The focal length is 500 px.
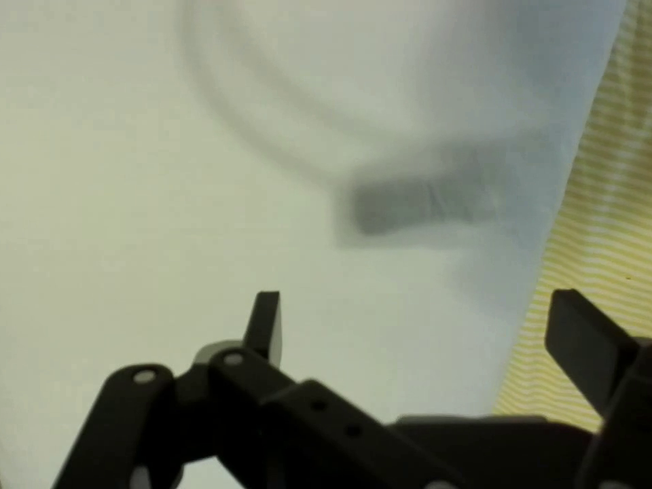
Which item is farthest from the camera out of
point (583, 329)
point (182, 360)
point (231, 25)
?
point (182, 360)

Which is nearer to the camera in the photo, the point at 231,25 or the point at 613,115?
the point at 231,25

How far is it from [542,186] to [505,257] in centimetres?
4.0

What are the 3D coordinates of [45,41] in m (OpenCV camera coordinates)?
(-0.128, -0.092, 0.227)

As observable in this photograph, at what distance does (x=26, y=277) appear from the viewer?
28.6 centimetres

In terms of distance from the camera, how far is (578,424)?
0.43 meters

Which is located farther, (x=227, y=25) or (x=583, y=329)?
(x=227, y=25)

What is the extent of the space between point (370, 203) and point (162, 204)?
0.342 ft

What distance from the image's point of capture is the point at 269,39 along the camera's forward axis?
0.706 ft

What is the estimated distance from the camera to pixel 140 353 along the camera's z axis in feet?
0.95

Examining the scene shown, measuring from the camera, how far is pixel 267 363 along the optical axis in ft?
0.37

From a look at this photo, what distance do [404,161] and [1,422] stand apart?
1.099ft

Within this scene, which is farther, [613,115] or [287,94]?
[613,115]

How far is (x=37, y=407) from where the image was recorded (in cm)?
33.0

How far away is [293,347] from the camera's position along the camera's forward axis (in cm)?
27.8

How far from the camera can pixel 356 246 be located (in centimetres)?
25.3

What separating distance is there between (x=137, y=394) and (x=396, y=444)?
0.177 ft

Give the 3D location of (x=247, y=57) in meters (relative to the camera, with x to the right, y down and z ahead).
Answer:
(-0.034, -0.082, 0.219)

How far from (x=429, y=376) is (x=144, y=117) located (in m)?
0.20

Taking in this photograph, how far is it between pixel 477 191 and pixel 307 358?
12.9cm

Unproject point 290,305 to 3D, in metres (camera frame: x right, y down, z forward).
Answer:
(-0.019, 0.033, 0.268)

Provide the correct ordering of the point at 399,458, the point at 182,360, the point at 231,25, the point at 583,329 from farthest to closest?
the point at 182,360 → the point at 231,25 → the point at 583,329 → the point at 399,458

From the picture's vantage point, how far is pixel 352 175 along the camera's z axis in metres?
0.24
